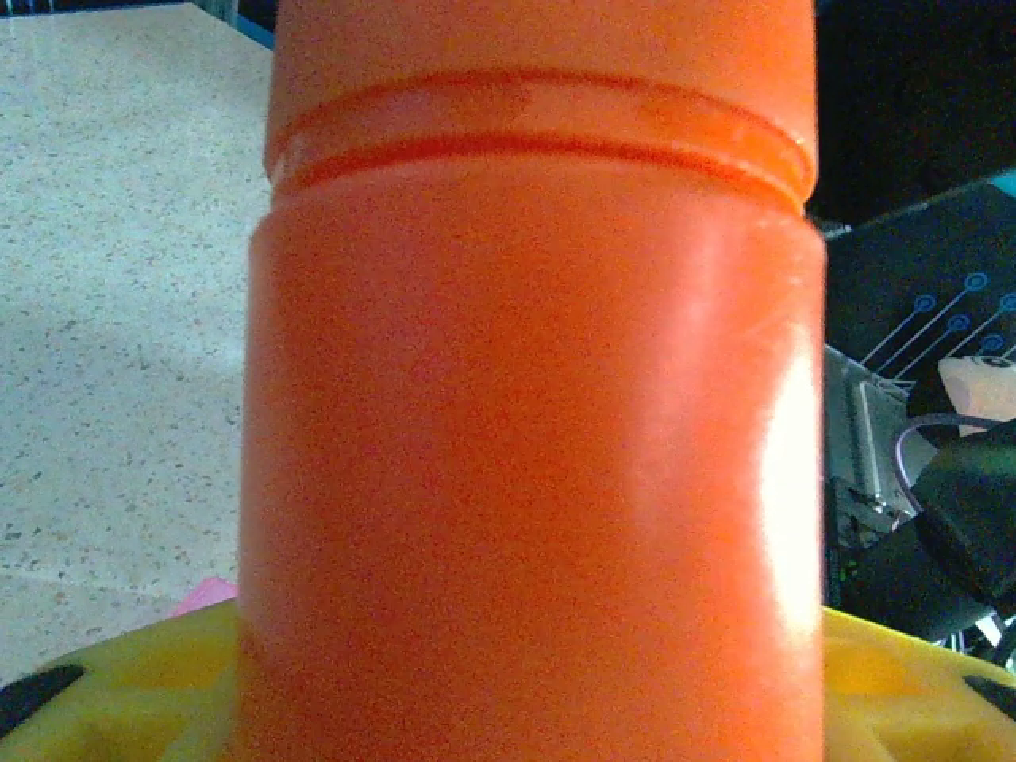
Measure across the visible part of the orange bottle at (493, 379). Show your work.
True span ≈ 5.3 cm
Endpoints: (248, 379), (818, 381)
Apparent span = sqrt((818 - 248)^2 + (381 - 379)^2) = 570 px
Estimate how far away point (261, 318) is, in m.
0.057
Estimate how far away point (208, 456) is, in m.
0.294
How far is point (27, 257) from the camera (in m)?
0.332
